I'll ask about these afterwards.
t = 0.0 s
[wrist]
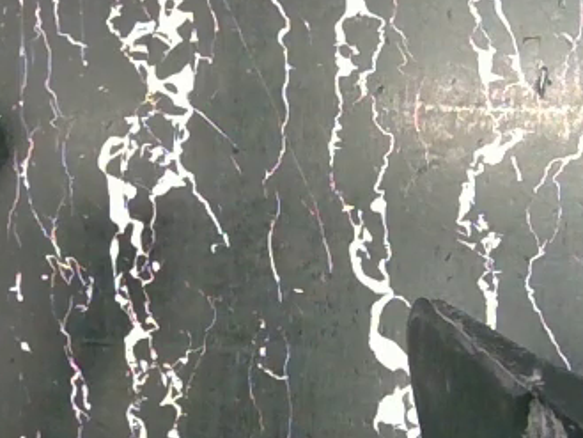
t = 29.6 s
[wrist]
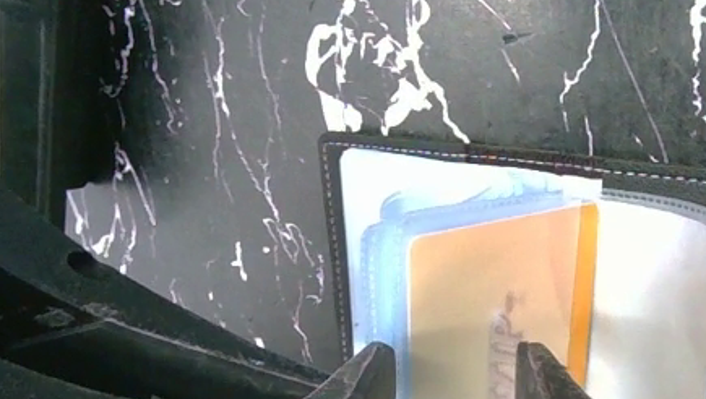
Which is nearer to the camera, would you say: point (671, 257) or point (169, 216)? point (671, 257)
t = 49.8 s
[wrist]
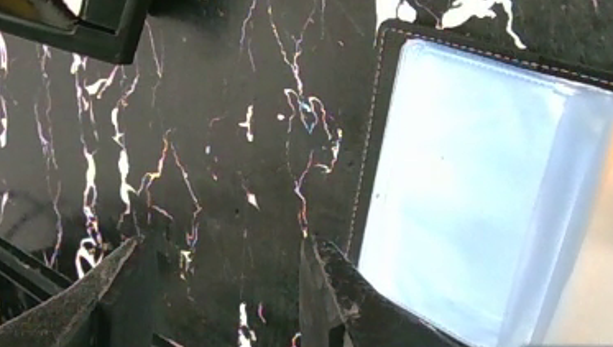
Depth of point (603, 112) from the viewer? 8.2 in
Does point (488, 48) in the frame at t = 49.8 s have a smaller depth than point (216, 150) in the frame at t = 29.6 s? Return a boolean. true
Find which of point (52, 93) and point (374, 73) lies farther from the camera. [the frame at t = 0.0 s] point (52, 93)
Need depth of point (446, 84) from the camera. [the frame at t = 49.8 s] 9.4 in
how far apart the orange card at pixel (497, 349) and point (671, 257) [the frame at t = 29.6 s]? 1.8 in
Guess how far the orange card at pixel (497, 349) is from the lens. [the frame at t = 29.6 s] 6.2 in
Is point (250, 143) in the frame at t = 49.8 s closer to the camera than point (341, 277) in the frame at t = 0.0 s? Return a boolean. true
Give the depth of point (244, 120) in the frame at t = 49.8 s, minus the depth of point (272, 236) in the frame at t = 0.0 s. -2.7 in
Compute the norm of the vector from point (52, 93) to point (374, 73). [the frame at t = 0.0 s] 7.2 in
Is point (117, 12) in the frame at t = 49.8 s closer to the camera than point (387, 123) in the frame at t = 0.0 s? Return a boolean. true
